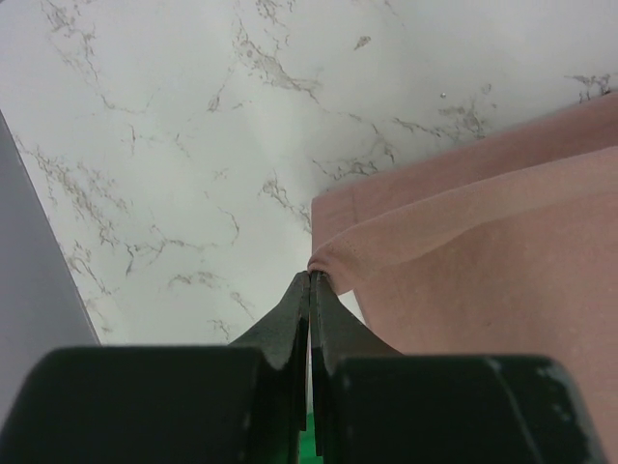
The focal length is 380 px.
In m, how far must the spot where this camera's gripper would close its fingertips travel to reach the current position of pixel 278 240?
0.12

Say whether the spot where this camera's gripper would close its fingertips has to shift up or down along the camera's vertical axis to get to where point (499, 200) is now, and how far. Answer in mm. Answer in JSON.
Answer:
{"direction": "up", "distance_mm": 35}

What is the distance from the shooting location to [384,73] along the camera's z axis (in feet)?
0.79

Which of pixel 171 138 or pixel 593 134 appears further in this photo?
pixel 171 138

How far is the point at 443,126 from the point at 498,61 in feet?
0.16

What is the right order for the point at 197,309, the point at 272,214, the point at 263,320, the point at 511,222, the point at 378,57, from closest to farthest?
the point at 263,320 → the point at 511,222 → the point at 378,57 → the point at 272,214 → the point at 197,309

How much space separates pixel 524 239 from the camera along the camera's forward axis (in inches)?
8.23

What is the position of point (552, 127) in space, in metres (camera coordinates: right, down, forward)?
(0.138, -0.061, 0.216)

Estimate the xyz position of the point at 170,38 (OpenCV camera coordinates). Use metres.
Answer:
(-0.105, -0.142, 0.273)

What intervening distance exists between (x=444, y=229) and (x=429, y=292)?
45 mm

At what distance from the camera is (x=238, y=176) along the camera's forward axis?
272 mm

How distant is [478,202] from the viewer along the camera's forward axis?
0.19 meters

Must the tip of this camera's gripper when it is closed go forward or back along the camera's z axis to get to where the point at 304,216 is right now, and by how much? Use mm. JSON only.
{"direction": "forward", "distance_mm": 114}

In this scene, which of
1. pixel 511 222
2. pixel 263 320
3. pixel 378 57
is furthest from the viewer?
pixel 378 57

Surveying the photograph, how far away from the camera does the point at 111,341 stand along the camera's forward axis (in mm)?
313

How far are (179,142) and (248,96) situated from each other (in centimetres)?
6.3

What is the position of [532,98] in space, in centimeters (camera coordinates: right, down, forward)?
(13.0, -8.1, 22.3)

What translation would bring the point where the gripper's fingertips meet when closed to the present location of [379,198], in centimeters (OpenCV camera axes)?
(4.2, -4.1, 9.1)

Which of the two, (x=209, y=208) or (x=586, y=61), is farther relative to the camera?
(x=209, y=208)

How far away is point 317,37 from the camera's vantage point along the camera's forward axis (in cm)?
24.9

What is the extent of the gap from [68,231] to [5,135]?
0.13m

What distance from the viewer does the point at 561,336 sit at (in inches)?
8.46

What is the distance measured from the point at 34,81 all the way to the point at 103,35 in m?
0.07

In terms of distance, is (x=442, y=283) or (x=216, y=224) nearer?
(x=442, y=283)

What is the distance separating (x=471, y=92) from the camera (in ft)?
0.76

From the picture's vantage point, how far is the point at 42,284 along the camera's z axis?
34.4 cm

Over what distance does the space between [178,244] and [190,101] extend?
0.347ft
